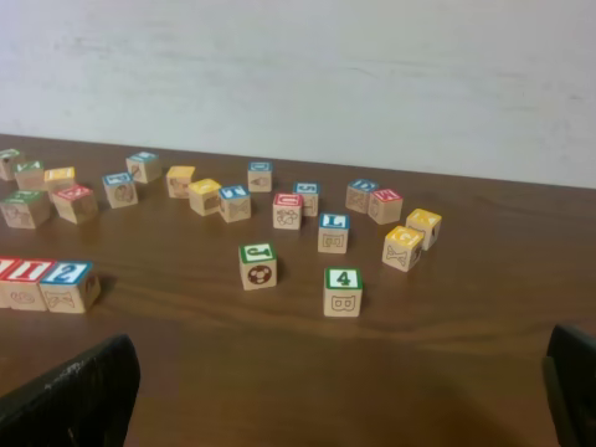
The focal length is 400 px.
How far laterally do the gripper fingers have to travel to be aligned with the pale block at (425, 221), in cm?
Maybe 9.5 centimeters right.

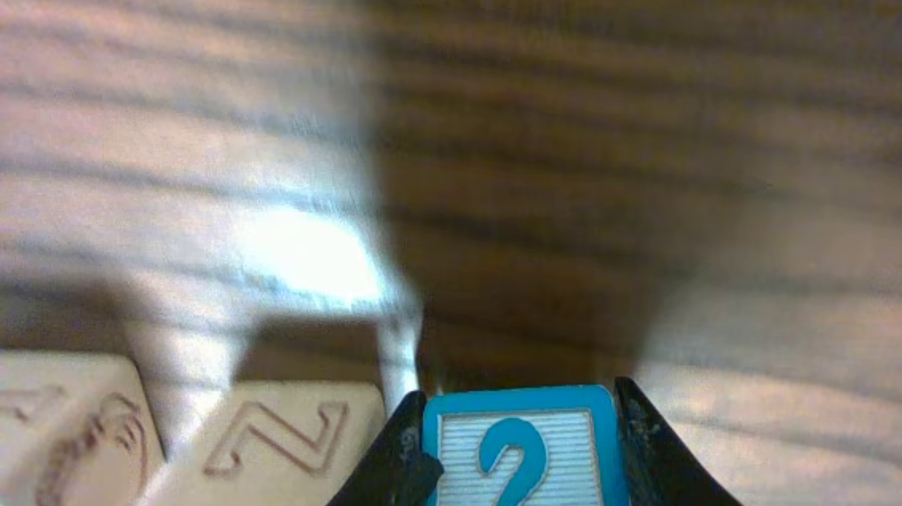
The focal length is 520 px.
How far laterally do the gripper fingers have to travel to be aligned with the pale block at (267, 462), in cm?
Maybe 3.7 centimeters left.

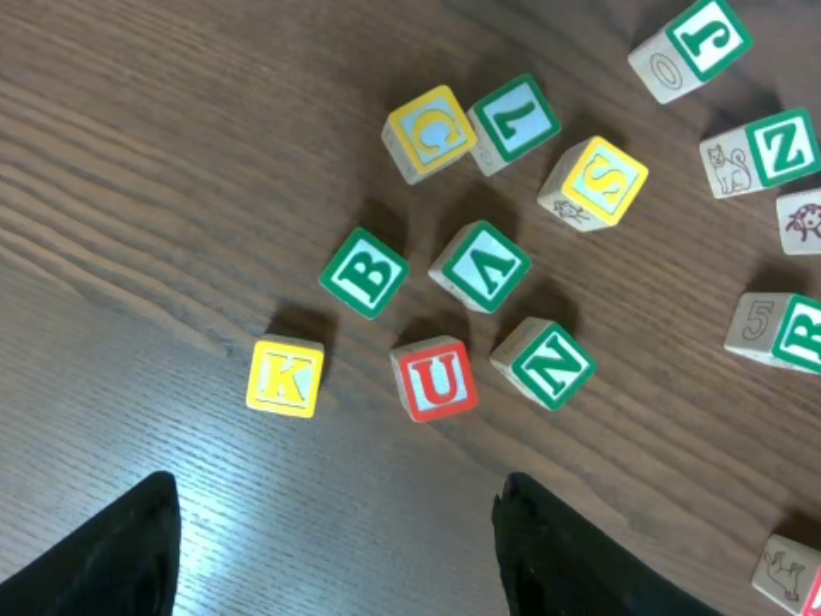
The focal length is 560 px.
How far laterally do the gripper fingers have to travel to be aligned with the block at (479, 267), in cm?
Maybe 6.3 centimeters right.

